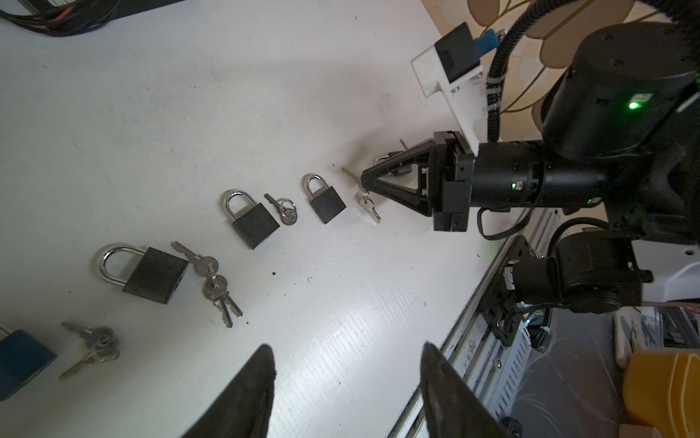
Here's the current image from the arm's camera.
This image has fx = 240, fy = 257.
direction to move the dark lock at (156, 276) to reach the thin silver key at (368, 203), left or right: right
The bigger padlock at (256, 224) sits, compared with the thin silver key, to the left in the photo.
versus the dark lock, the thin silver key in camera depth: farther
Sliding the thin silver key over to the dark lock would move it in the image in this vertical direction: down.
